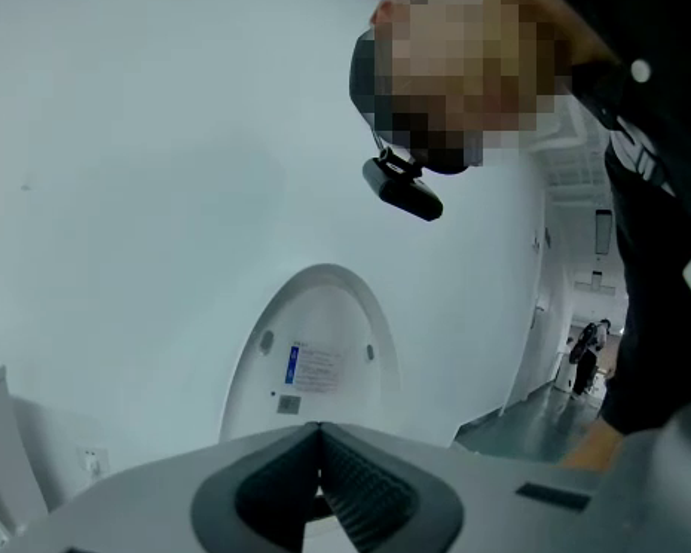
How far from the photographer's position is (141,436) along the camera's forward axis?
29.9 cm

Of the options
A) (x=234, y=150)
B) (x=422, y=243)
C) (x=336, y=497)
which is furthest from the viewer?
(x=422, y=243)

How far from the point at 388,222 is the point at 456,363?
734mm

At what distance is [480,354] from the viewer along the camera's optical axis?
110.8 centimetres

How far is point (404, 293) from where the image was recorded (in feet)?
2.313

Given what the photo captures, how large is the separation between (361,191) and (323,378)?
0.488 meters

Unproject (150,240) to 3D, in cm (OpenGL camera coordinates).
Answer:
(-36.6, 8.4, -33.5)

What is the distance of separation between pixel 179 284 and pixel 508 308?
1698 mm

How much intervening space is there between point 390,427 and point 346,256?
456mm

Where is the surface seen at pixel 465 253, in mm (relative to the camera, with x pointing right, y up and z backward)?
(513, 107, -925)

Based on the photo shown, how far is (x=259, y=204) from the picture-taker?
45.4cm

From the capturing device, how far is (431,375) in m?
0.829

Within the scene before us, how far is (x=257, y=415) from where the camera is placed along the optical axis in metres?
0.360

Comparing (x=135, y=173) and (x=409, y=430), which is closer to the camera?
(x=135, y=173)

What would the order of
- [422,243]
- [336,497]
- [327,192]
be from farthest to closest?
[422,243] > [327,192] > [336,497]

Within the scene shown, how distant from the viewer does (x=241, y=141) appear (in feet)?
1.400

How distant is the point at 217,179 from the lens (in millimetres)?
403

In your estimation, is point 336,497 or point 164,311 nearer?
point 336,497

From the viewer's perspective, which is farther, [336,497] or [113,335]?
[113,335]

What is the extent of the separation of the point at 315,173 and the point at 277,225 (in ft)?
0.544

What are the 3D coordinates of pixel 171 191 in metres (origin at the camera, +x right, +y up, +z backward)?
(-0.331, 0.181, -0.355)

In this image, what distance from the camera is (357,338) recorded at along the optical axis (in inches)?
20.72

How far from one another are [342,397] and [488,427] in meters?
1.617
